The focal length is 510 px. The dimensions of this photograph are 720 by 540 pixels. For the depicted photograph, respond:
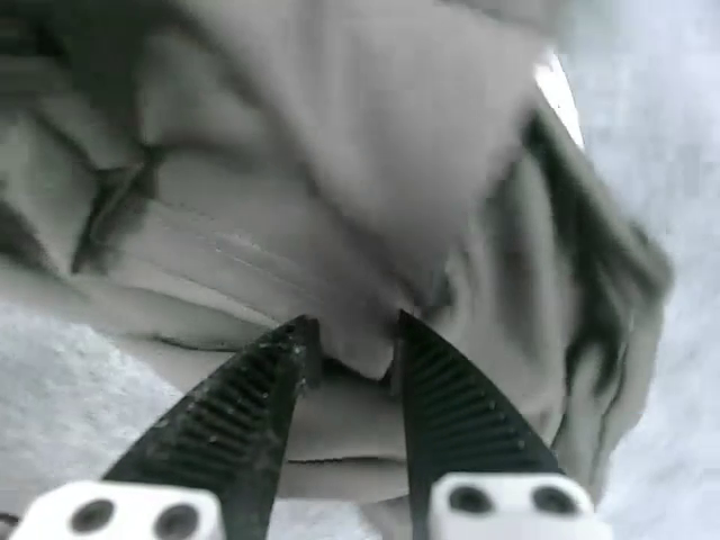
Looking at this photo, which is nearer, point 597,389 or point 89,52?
point 89,52

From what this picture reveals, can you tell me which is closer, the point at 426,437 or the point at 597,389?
the point at 426,437

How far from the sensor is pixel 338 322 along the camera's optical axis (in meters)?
0.147

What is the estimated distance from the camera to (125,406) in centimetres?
17.3

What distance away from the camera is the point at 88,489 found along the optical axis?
0.249ft

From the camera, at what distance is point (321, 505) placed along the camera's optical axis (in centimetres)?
19.8

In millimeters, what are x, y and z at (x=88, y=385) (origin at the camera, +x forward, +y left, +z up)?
(169, 87, -40)

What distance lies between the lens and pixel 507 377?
0.499 ft

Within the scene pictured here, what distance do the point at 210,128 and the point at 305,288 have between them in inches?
1.98

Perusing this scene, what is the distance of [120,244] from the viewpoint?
13.7cm

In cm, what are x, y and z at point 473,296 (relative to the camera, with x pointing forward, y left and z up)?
(14.6, -3.4, -0.9)

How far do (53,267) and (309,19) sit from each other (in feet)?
0.311

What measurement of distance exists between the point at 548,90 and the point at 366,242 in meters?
0.058

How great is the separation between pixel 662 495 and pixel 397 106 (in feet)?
0.594

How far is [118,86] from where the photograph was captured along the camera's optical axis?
0.120m

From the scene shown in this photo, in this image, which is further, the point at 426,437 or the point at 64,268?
the point at 64,268

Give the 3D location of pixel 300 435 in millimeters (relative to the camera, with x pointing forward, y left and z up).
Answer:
(153, 15, -51)

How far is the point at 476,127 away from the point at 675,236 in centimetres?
6.7

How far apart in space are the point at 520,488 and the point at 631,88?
0.099 m

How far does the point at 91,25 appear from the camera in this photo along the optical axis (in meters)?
0.115

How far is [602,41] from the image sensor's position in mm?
118
